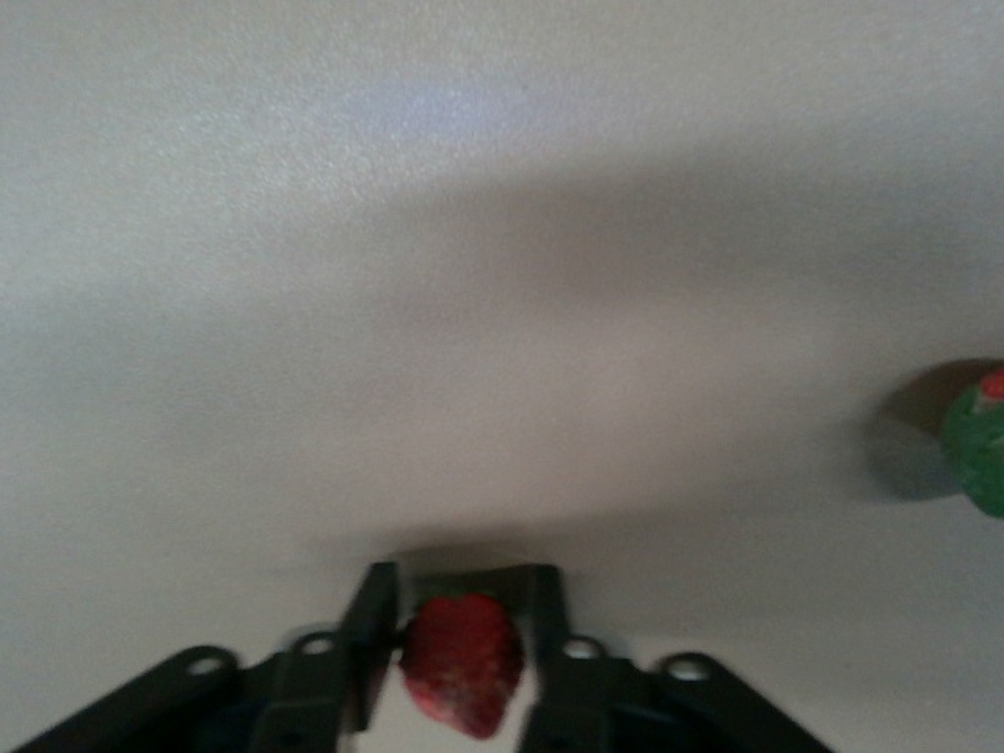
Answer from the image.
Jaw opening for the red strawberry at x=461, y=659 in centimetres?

2.8 cm

